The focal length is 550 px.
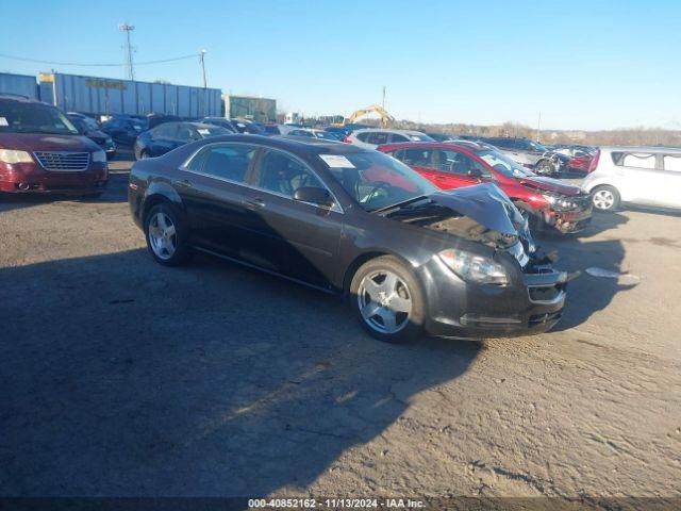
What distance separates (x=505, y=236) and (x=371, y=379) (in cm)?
178

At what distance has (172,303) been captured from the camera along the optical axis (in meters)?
5.14

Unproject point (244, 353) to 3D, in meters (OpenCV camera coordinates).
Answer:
(-0.73, 0.75, 4.18)

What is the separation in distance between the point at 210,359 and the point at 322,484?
160 centimetres

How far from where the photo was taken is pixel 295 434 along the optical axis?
10.4 feet

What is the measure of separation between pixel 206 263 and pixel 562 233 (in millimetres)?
6179

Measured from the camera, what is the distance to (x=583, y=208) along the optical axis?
31.7ft

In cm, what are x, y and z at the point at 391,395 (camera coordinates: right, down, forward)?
(34, 94, 371)

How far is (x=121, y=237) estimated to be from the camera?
7656 millimetres

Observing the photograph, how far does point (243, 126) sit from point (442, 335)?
2262 cm

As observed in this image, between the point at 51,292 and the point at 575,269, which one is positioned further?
the point at 575,269

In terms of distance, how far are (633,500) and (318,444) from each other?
1.66 m

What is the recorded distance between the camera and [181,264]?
6.25 meters

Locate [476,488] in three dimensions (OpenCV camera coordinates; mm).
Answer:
(698, 1196, 2824)

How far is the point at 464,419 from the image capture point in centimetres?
346

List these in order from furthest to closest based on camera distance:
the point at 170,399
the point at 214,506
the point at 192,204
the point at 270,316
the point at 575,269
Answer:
the point at 575,269
the point at 192,204
the point at 270,316
the point at 170,399
the point at 214,506

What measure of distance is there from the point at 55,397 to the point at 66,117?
874 cm

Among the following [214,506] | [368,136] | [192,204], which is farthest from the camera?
[368,136]

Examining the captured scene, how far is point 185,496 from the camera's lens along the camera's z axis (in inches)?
103

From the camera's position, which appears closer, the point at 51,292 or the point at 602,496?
the point at 602,496

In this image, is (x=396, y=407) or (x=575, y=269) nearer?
(x=396, y=407)

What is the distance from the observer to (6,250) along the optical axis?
21.8 feet

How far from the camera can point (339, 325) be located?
490cm
